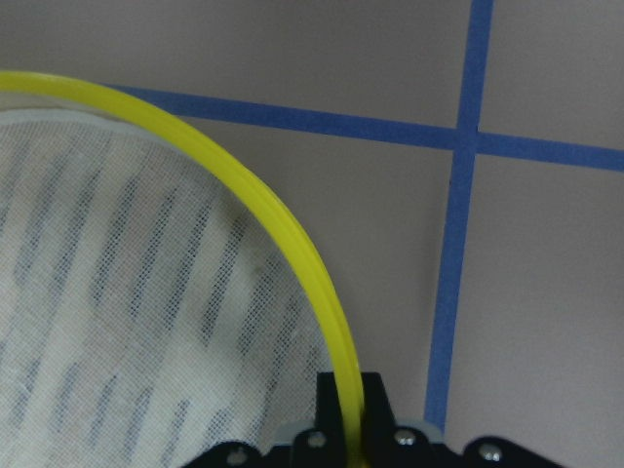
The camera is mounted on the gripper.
quick q: point x=227, y=164 farther from cam than point x=504, y=194? (yes/no) Answer: no
Please determine how far apart point x=353, y=451 and point x=331, y=38 are. Answer in m. Leave out the unit. Answer: 0.169
Tell me how far into the scene point x=545, y=245 sits, measured from the camera. Answer in m. Leave out the unit. Answer: 0.207
Tell me the distance from the viewpoint to point x=42, y=268. Answer in m. Leave out the unit. Answer: 0.173
Less than 0.26 m between the lens and point x=353, y=451? (yes/no) Answer: yes
Quick one: depth of point x=548, y=337, in m? Leave out the unit. Answer: 0.207
